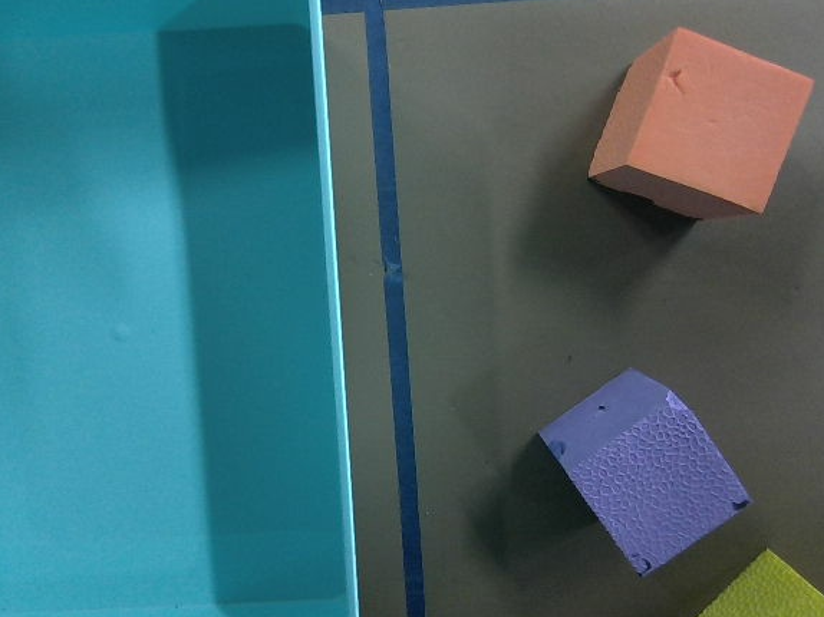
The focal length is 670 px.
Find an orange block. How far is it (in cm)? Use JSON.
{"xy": [702, 122], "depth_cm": 28.1}
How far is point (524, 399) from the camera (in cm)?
35.0
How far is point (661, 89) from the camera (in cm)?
28.1
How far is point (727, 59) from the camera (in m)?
0.28
